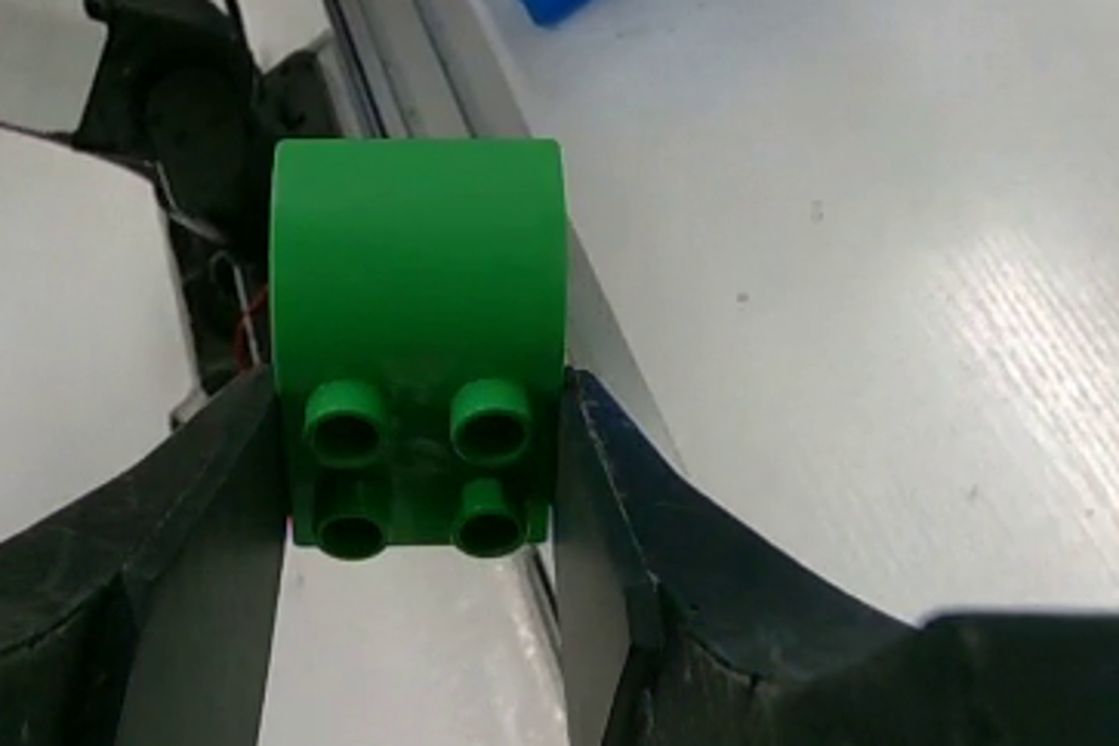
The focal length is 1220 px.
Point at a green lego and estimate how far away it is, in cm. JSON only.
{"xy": [417, 251], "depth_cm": 12.8}
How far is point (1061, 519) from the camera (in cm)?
33.5
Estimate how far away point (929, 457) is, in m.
0.363
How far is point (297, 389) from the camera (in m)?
0.132
